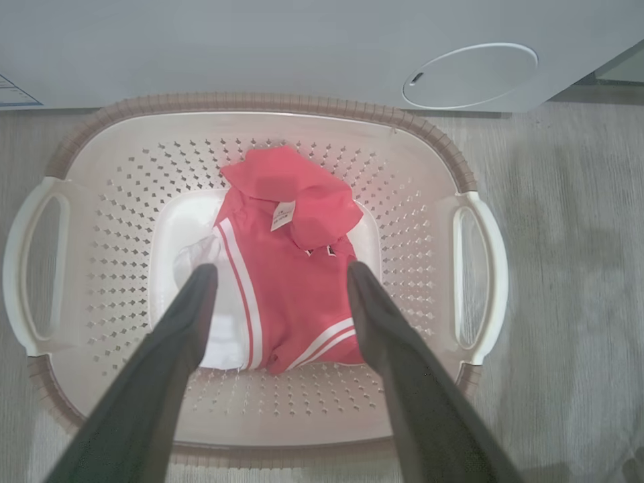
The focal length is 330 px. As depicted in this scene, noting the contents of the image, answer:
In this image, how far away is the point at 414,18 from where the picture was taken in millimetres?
246

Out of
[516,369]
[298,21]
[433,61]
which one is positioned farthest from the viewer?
[516,369]

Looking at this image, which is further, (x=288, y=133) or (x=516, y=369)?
(x=516, y=369)

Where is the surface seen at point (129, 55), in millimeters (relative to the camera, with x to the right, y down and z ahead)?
(-160, -156, 263)

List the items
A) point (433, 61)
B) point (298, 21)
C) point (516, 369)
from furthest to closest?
1. point (516, 369)
2. point (433, 61)
3. point (298, 21)

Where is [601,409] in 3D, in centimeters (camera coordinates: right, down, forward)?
(34.0, 20.5, 40.5)

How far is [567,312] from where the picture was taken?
0.416m

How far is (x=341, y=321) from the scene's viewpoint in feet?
1.009

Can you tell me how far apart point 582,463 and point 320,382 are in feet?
1.163

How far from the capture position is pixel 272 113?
24.6 cm

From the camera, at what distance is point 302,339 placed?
0.304 metres

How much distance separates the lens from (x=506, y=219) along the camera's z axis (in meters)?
0.423

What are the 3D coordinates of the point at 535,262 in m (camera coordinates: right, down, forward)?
(0.260, 0.026, 0.420)

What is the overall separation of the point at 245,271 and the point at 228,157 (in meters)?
0.109

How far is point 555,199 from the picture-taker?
1.424ft

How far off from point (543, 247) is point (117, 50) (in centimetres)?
49.6

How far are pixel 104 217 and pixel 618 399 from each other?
616 mm

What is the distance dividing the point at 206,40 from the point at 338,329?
0.266 metres

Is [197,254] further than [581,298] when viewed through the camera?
No

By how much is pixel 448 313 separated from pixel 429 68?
219mm

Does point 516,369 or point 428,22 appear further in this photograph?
point 516,369

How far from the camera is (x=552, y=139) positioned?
1.459 feet

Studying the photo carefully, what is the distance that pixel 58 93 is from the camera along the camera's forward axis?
31.1 cm
